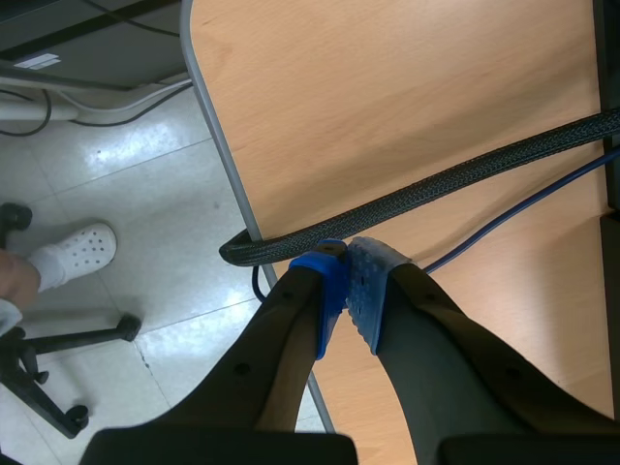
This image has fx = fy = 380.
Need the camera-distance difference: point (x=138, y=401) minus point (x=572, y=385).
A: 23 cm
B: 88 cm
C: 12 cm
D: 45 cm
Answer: B
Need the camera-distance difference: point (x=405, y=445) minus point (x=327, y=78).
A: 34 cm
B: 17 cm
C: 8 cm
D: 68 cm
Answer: C
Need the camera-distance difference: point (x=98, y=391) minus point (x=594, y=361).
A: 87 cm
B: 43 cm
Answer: A
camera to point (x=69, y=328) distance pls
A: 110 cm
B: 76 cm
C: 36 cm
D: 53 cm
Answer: A
